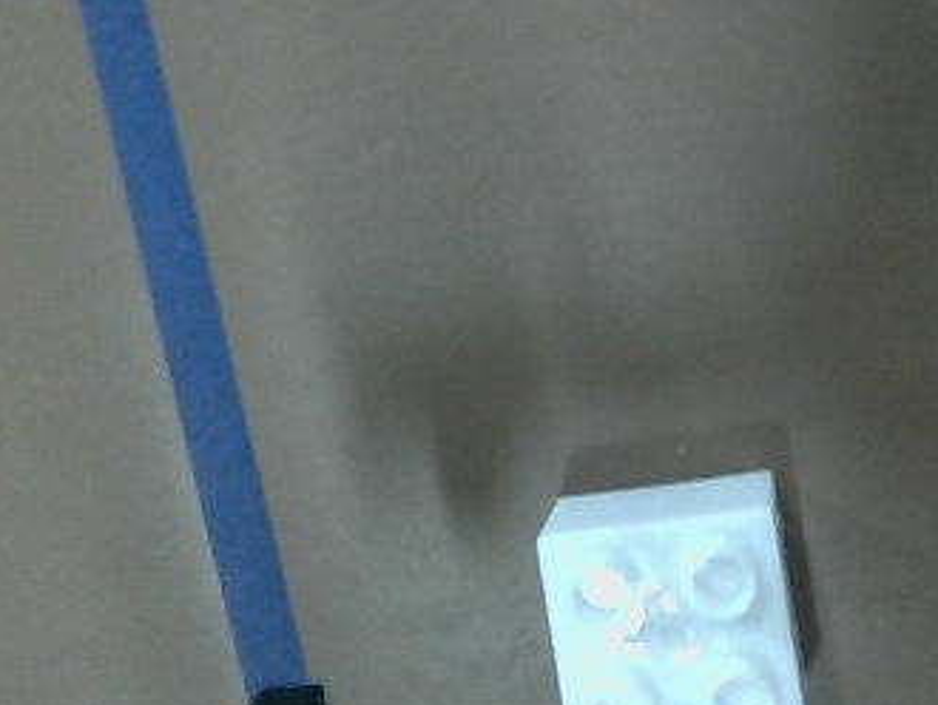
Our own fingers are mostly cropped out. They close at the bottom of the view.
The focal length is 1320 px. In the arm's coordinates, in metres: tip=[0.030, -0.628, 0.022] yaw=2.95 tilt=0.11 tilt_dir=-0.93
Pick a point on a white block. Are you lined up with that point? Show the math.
White block: at (669, 604)
Spot straight below the gripper: (738, 655)
Gap right in the picture: about -0.010 m
Gap up in the picture: about 0.007 m
Picture right, in the arm's axes = (cos(yaw), sin(yaw)) = (cos(2.95), sin(2.95)) = (-0.982, 0.190)
Picture up, in the arm's axes = (-sin(yaw), cos(yaw)) = (-0.190, -0.982)
Move = gap right * picture right + gap up * picture up = -0.010 * (-0.982, 0.190) + 0.007 * (-0.190, -0.982) = (0.008, -0.009) m
Goal = tip + move = (0.030, -0.628) + (0.008, -0.009) = (0.038, -0.637) m
Length of the move = sqrt(0.008^2 + (-0.009)^2) = 0.012 m
Lined up (within 0.02 m)? 0.012 < 0.02, so yes
